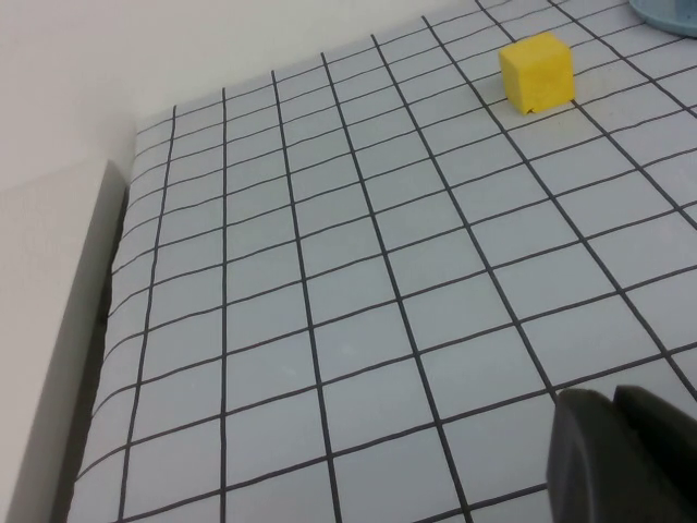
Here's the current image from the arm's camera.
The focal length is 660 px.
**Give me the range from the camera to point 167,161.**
531 mm

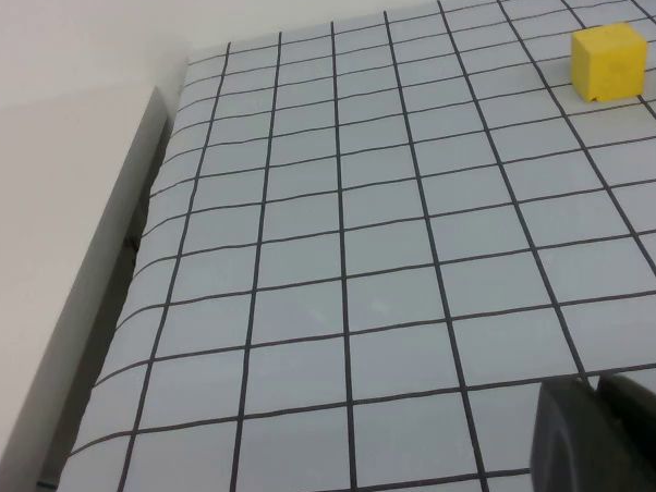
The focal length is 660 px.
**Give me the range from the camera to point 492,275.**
319 mm

